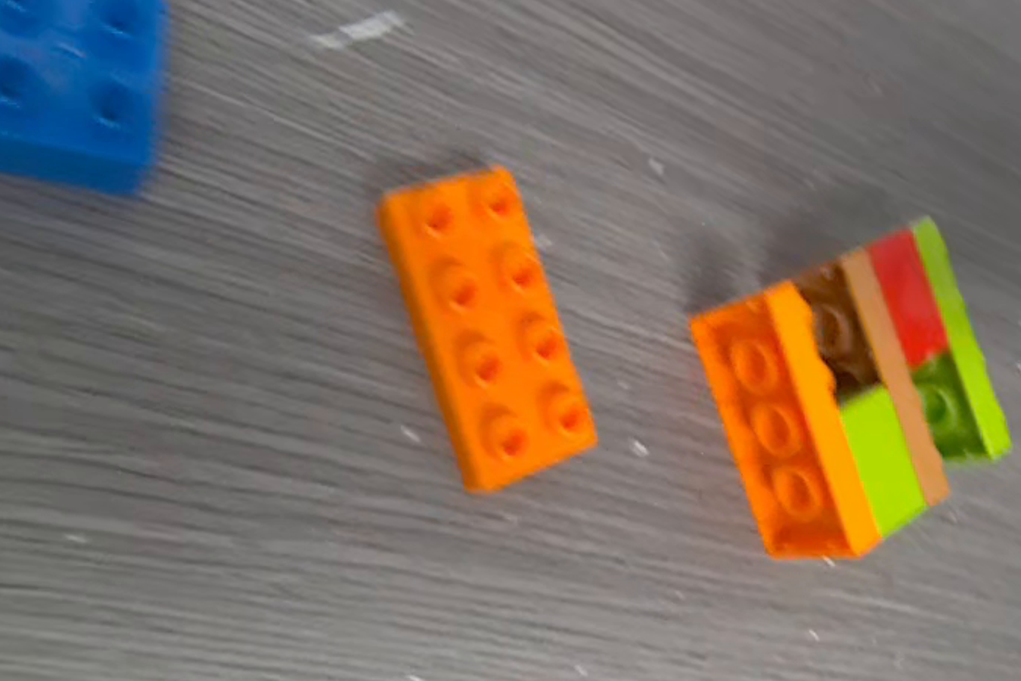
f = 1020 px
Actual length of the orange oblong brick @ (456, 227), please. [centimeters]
It measures roughly 6.3 centimeters.

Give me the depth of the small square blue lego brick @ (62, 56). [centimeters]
It's about 18.0 centimeters away.

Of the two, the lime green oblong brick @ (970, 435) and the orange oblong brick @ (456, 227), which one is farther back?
Looks like the lime green oblong brick.

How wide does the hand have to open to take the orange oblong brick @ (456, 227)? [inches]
Approximately 1.2 inches.

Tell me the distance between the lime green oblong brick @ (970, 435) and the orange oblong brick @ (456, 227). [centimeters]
Close to 14.7 centimeters.

